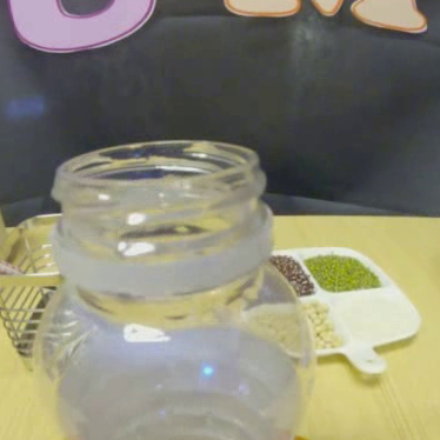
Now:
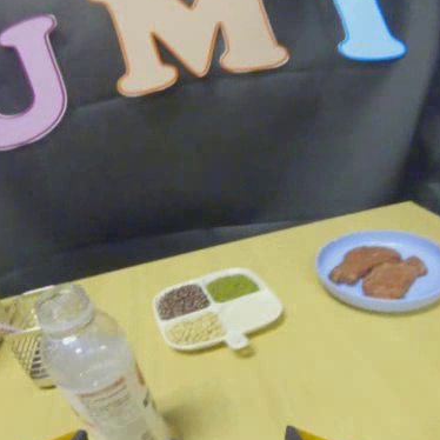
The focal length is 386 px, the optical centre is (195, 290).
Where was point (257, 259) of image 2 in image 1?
[366, 244]
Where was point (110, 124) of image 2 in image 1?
[200, 44]
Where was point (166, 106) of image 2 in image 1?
[274, 40]
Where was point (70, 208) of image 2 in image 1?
[122, 136]
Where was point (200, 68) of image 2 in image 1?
[328, 7]
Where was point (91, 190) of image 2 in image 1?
[156, 117]
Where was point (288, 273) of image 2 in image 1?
[412, 272]
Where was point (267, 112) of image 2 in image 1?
[394, 76]
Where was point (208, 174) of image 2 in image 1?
[308, 130]
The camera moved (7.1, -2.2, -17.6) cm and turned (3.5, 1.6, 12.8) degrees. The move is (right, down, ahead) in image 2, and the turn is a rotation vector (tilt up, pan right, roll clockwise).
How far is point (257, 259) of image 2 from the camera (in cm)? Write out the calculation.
Match in image 1: (366, 244)
Lens distortion: too large to triangulate
Depth ≈ 59.8 cm
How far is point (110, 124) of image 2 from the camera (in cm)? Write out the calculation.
Match in image 1: (200, 44)
Lens distortion: too large to triangulate
Depth ≈ 67.2 cm
